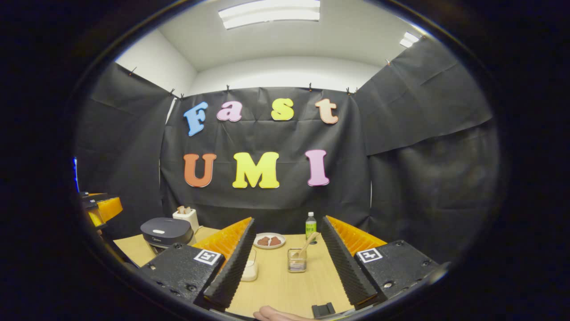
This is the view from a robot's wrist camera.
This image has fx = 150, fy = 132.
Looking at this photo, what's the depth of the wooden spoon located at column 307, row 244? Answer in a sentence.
That's 49.9 centimeters.

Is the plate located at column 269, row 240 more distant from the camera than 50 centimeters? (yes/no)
Yes

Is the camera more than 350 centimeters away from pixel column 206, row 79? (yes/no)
No

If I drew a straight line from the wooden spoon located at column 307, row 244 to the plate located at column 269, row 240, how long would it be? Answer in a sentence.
I'd say 34.6 centimeters.

